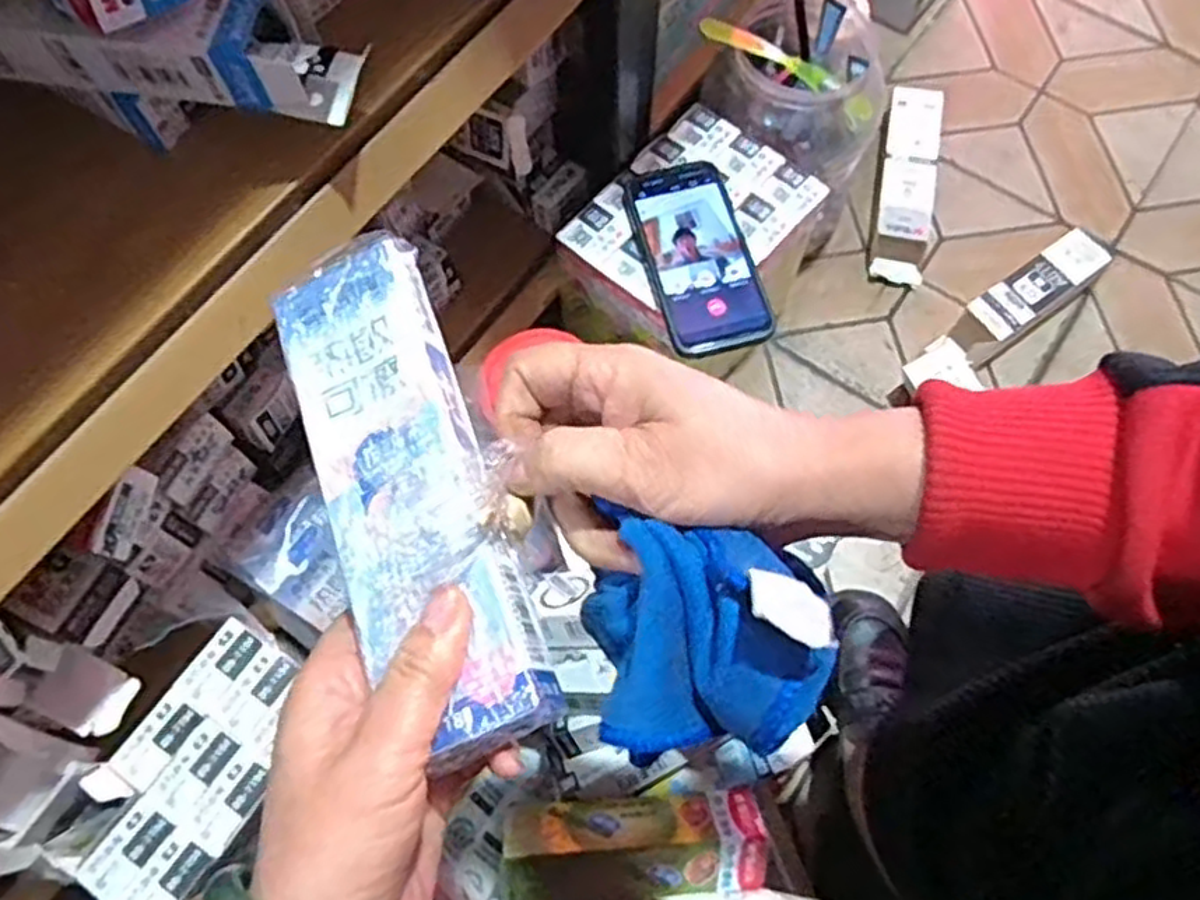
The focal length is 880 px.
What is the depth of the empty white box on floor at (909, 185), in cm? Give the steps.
Edge pixels: (921, 88), (897, 286)
Real size across the view: about 20.8 cm
Size in the image = sqrt((921 - 897)^2 + (286 - 88)^2) = 199 px
Distance from the camera = focal length * real size / size in the image = 880 * 20.8 / 199 = 92.0 cm
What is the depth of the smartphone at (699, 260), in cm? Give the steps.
Edge pixels: (663, 168), (730, 350)
Real size across the view: about 15.0 cm
Size in the image = sqrt((730 - 663)^2 + (350 - 168)^2) = 194 px
Distance from the camera = focal length * real size / size in the image = 880 * 15.0 / 194 = 68.0 cm
